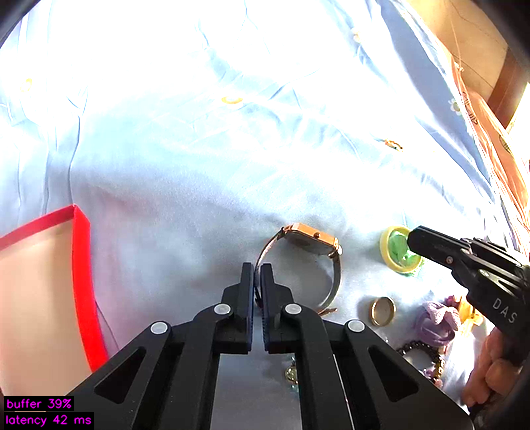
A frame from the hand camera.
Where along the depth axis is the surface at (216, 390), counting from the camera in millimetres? 87 mm.
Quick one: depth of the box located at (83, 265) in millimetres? 102 mm.
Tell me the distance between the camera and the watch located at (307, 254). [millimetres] 134 mm.
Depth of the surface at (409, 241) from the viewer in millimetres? 121 mm.
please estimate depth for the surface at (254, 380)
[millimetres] 93 mm.
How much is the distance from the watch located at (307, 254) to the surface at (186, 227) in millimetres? 87 mm.
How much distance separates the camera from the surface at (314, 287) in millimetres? 124 mm.
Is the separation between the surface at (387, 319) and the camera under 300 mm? Yep.
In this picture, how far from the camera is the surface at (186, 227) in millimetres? 139 mm.
